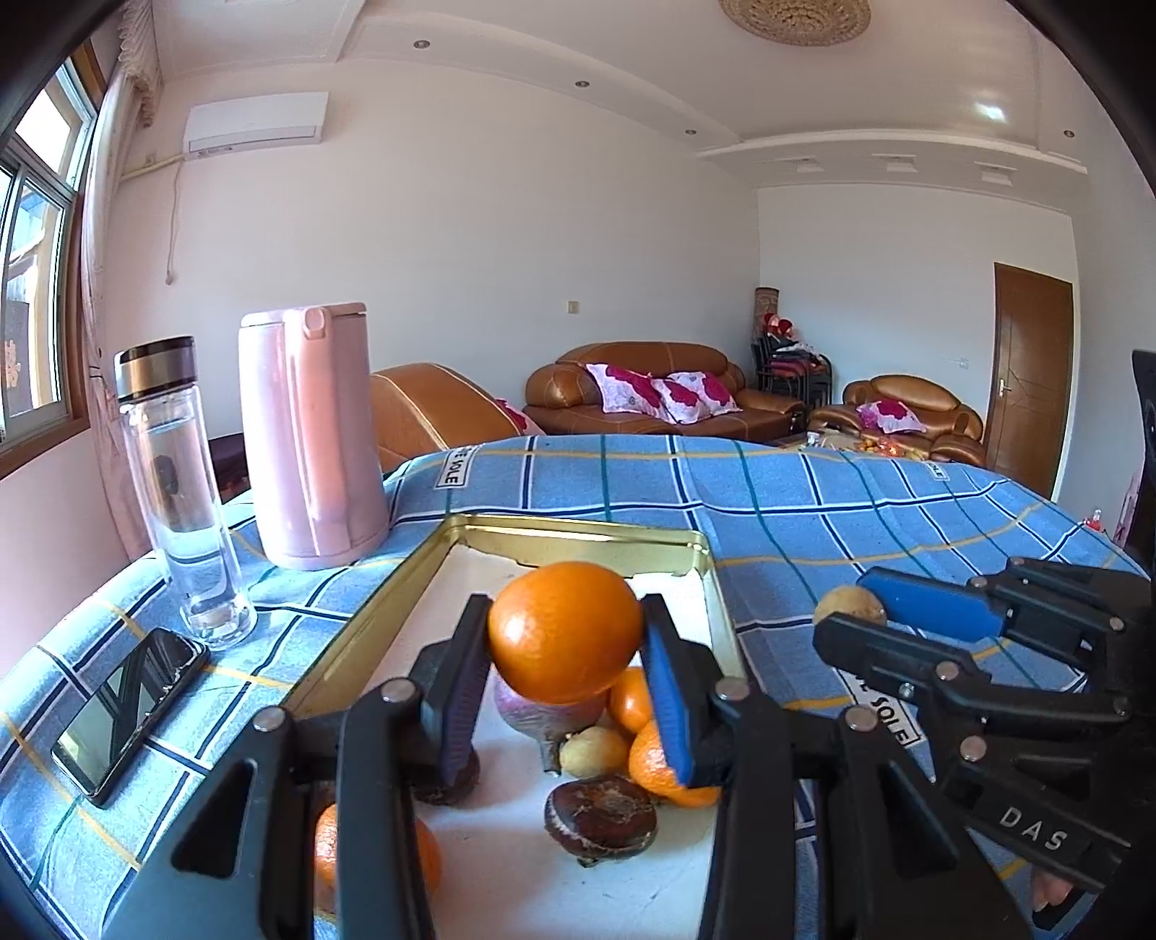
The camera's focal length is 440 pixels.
Q1. If air were blown at the gold tin tray at x=334, y=680 from the photo's middle outward, which way would the gold tin tray at x=334, y=680 be pushed, right or left?
A1. left

Q2. Rotate this image 180 degrees: would the pink kettle then appear higher than the large orange at x=568, y=621?
A2. no

Q3. If the image were rotated 180 degrees, which side would the gold tin tray at x=334, y=680 be on, right or left?
A3. right

Q4. If this photo were printed on thin paper and held up to a light, would the large orange at x=568, y=621 look to the right or left of the pink kettle when seen from the front?
A4. right

Q5. Which image half, left or right, should the arm drop a lid in so it shares a side with the pink kettle?
A5. left

Q6. If they were matching objects, which would take up fewer pixels in this wrist-camera shot, the large orange at x=568, y=621 or the pink kettle?
A6. the pink kettle

